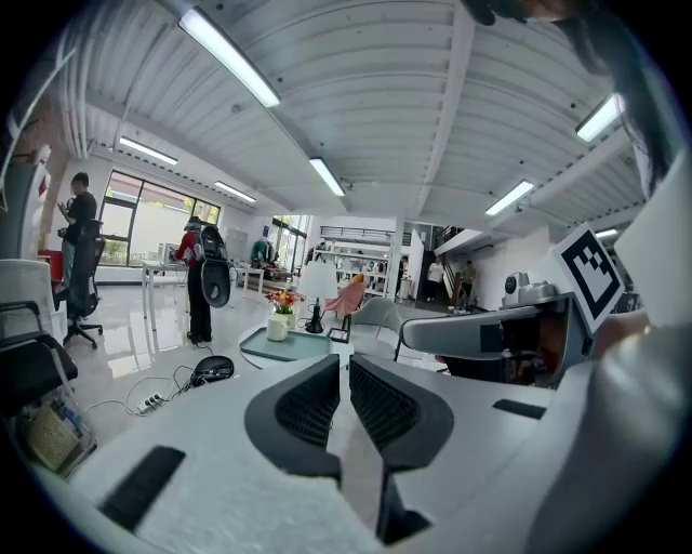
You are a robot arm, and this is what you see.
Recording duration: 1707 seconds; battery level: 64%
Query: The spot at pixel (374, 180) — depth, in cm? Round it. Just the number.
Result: 289
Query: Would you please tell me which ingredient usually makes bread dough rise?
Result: Yeast
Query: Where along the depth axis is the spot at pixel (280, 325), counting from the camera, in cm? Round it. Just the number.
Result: 61
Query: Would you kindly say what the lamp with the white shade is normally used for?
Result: It is normally used to light up the area around it.
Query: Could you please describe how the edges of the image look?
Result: Dark and rounded, with fisheye distortion
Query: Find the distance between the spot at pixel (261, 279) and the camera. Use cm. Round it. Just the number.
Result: 334
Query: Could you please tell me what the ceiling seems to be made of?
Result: Corrugated metal panels
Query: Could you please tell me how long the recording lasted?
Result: The recording lasted 1707 seconds.
